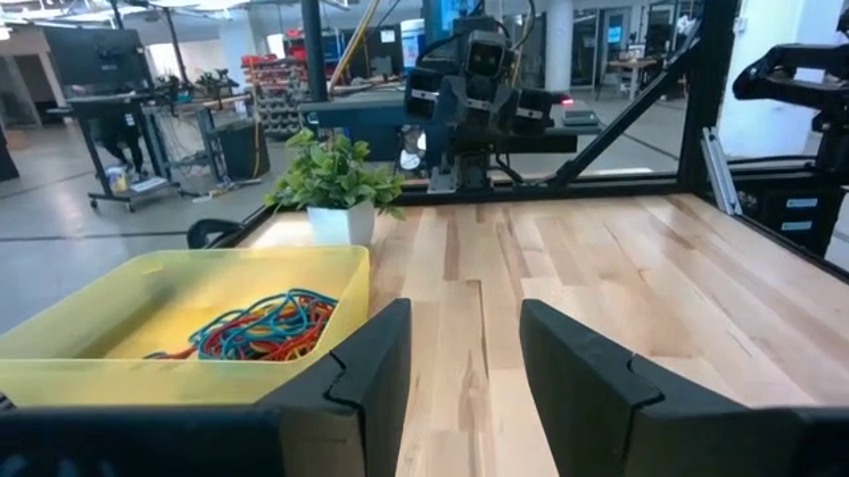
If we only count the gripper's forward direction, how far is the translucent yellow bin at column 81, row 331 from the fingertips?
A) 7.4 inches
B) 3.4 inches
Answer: A
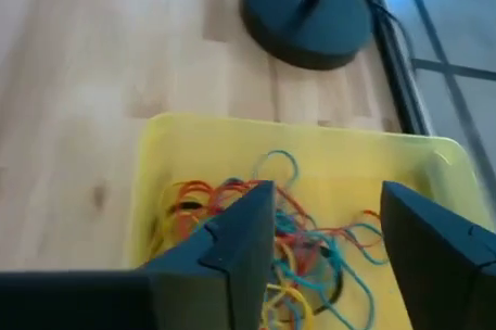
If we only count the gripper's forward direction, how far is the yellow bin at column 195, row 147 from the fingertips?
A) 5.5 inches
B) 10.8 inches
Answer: A
